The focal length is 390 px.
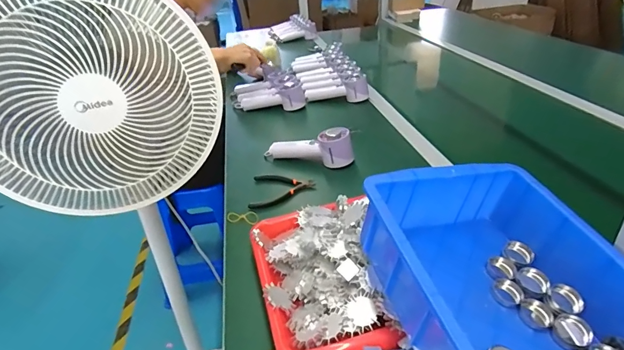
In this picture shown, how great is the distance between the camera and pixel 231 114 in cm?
108.4

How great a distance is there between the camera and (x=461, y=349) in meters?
0.269

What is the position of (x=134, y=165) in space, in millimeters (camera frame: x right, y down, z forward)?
(-269, -15, 584)

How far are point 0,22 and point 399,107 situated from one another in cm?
228.1

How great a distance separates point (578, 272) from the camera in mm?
400

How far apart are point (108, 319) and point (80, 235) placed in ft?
1.803

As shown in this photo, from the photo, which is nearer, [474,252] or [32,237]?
[474,252]

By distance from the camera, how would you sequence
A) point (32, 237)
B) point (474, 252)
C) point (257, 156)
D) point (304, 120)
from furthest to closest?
point (32, 237) > point (304, 120) > point (257, 156) > point (474, 252)

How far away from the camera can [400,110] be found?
2.538 m

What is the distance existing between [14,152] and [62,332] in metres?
2.259

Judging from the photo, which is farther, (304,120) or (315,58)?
(315,58)

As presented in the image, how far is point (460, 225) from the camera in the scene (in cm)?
48.8

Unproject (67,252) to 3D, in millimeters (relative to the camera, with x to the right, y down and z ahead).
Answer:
(-1447, 461, 2276)

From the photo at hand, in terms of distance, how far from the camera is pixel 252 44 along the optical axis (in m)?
1.903

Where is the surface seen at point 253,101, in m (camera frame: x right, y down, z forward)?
(-0.164, -0.207, 1.084)

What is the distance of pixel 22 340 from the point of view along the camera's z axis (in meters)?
2.140

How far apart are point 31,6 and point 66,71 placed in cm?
8.0

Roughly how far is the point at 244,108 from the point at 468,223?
0.758m

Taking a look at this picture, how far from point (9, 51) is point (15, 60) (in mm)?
11

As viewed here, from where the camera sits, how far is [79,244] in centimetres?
230.4

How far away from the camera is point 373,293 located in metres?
0.446

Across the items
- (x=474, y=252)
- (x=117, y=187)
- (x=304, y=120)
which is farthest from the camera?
(x=304, y=120)

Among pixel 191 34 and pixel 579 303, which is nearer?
pixel 579 303
